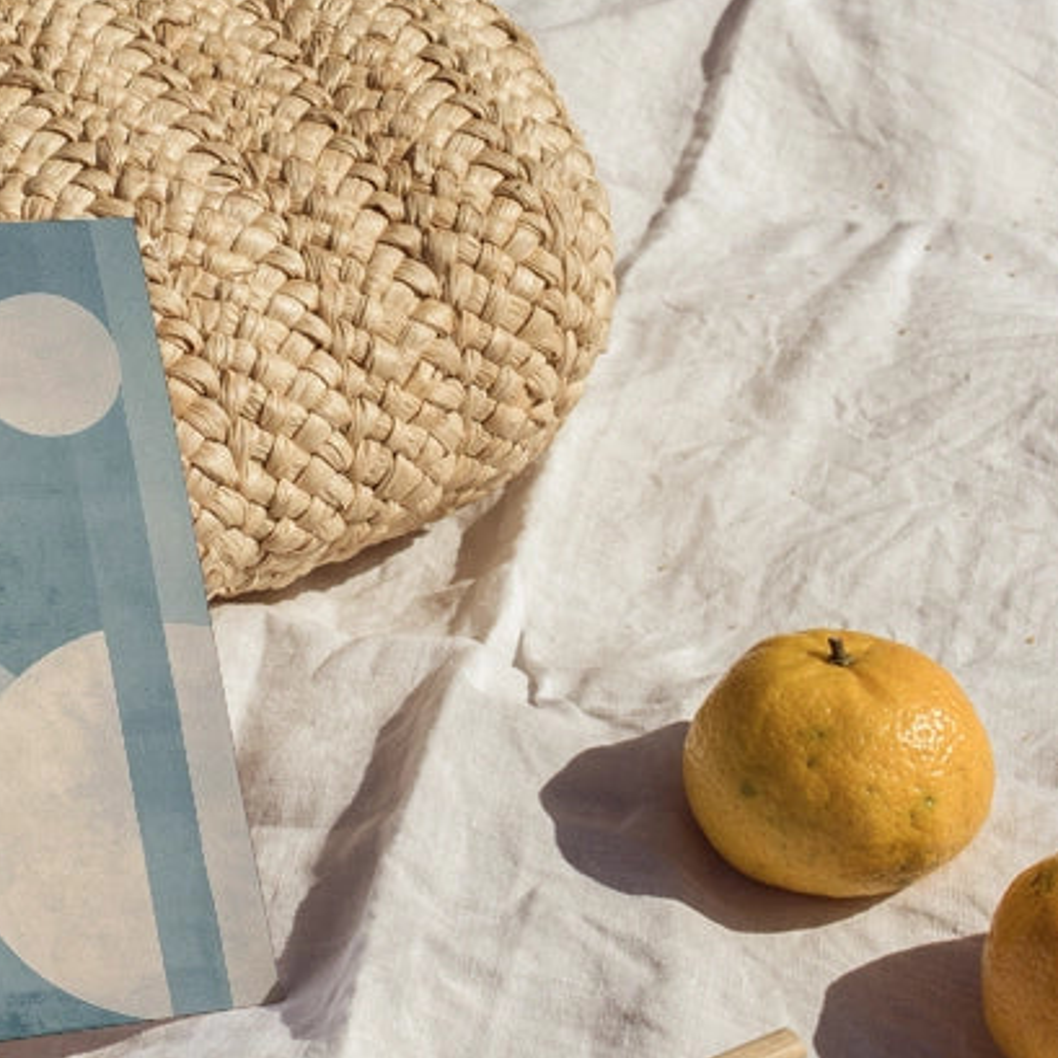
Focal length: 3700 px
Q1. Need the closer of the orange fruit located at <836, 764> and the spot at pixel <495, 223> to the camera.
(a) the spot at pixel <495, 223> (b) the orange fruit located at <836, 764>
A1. (b)

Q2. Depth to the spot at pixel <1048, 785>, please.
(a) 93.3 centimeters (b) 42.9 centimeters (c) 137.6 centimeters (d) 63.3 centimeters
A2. (a)

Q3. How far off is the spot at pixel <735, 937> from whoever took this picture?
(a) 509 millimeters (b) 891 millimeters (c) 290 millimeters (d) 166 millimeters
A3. (b)

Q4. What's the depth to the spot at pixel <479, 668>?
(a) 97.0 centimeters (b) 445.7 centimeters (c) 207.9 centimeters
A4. (a)

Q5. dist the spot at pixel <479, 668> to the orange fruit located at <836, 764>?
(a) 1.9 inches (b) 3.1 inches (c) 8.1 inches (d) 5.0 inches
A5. (d)

